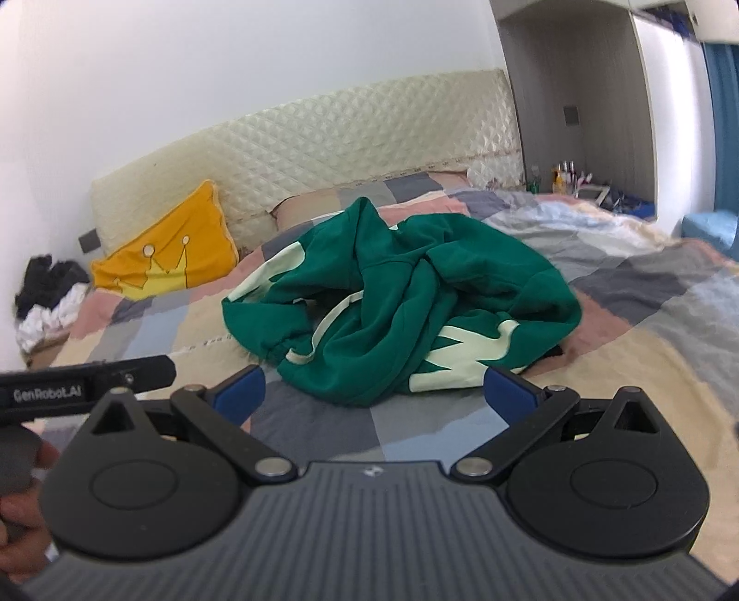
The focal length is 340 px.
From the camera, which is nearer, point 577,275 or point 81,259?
point 577,275

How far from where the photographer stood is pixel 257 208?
1.166m

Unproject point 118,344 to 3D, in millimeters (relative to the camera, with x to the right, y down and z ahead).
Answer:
(-689, 157, 725)

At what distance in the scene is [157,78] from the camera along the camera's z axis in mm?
996

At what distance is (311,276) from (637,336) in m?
0.540

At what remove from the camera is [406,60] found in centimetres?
115.3

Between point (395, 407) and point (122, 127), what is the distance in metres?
1.493

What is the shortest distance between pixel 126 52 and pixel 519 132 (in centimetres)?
175.2

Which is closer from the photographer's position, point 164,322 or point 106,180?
point 164,322

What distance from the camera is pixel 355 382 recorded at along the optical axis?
409 millimetres

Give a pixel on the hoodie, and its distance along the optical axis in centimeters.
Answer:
(406, 301), 50.1 centimeters

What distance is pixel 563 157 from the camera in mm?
1338

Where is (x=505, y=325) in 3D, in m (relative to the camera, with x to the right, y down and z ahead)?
(0.152, 0.046, 0.377)

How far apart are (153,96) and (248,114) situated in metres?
0.468

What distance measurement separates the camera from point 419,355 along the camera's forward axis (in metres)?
0.424

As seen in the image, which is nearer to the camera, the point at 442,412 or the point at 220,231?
the point at 442,412

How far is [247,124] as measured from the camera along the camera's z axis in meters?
1.086

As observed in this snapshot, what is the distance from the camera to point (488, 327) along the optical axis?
42.3 centimetres
